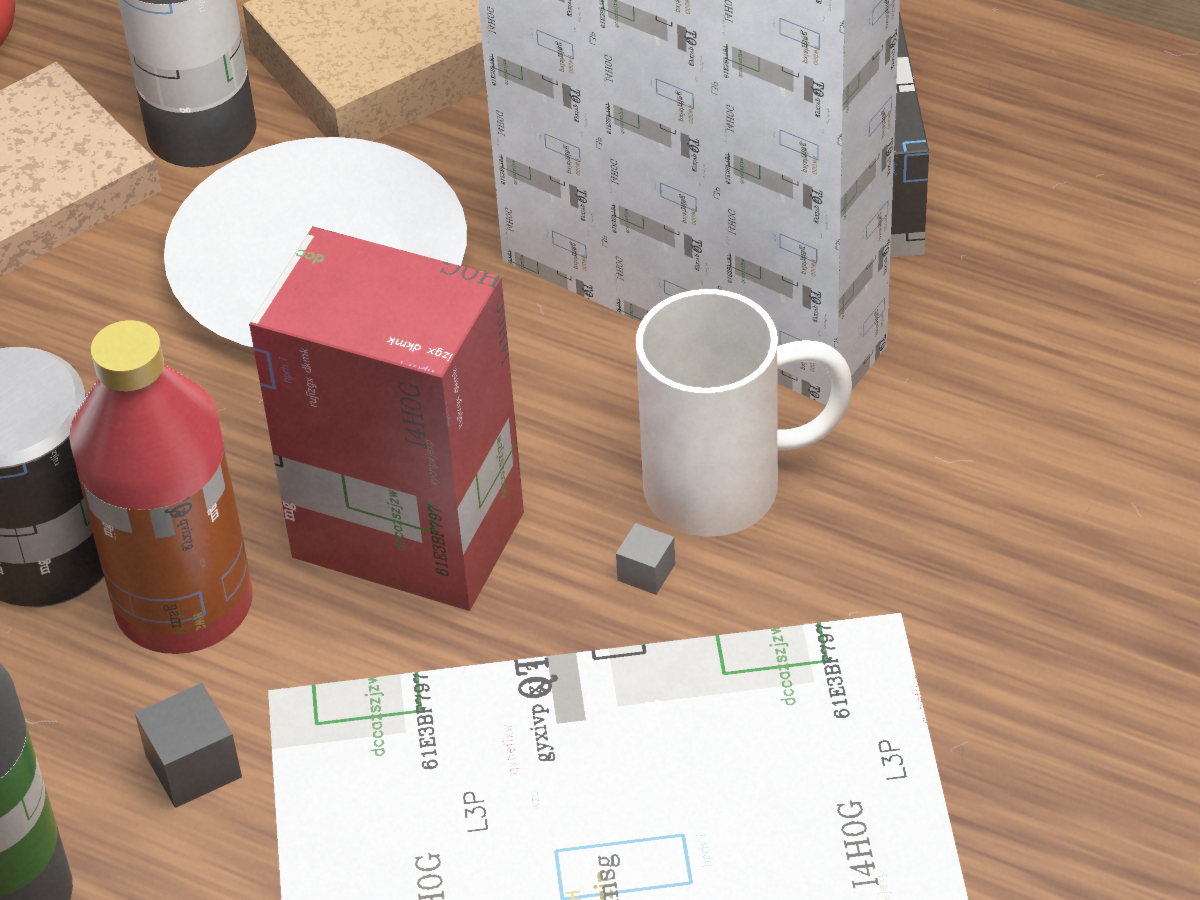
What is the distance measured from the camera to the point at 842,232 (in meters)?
1.477

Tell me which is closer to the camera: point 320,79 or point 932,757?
point 932,757

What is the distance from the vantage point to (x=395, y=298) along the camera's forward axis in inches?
55.23

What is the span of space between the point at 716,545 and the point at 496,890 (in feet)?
0.713

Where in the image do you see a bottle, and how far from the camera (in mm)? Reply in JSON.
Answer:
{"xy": [159, 497], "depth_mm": 1403}

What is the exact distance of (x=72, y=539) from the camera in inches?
58.20

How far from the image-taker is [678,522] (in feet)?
4.979

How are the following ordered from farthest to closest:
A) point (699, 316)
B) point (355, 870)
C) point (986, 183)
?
point (986, 183)
point (699, 316)
point (355, 870)

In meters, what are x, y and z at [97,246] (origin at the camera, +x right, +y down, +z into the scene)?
(-0.264, -0.107, 1.667)

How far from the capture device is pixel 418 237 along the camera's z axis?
164.8 centimetres

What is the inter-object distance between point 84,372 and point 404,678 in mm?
262

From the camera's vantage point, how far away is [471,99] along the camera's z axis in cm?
172.9

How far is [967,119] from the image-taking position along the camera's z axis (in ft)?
5.583

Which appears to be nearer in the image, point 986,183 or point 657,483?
point 657,483

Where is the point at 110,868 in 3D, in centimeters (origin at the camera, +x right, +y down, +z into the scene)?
(-21.7, 18.6, 140.9)

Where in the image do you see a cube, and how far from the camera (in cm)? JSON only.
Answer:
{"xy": [645, 558], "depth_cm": 148.6}

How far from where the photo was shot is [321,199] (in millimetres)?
1675

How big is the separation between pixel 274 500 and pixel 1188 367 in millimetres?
457

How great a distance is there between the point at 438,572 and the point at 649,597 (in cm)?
10.1
